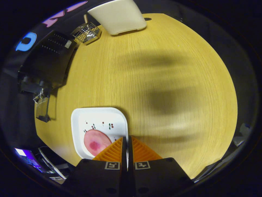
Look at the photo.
[request] Range to the white square plate at (100,120)?
[A] 8.7cm
[B] 17.2cm
[reply] [B]
[request] What is the Euclidean distance between point (174,53) and the white square plate at (100,120)?
[A] 39.6cm
[B] 22.3cm
[reply] [B]
[request] Checking: how far is the wooden table at (158,82) from my camera right now?
[A] 53.4cm
[B] 15.3cm
[C] 28.5cm
[D] 8.2cm
[reply] [B]
[request] Need depth of point (131,164) from the camera.
[A] 6.5cm
[B] 1.4cm
[C] 3.0cm
[reply] [A]
[request] What's the distance from my viewpoint to point (174,53)?
[A] 15.0cm
[B] 25.9cm
[C] 8.7cm
[D] 5.1cm
[reply] [A]
[request] How far does the camera sit from point (78,56)?
[A] 12.2cm
[B] 25.7cm
[C] 112.9cm
[D] 53.8cm
[reply] [B]
[request] Compare point (150,160) with point (111,69): which one is closer to the camera?
[A] point (111,69)
[B] point (150,160)
[reply] [B]
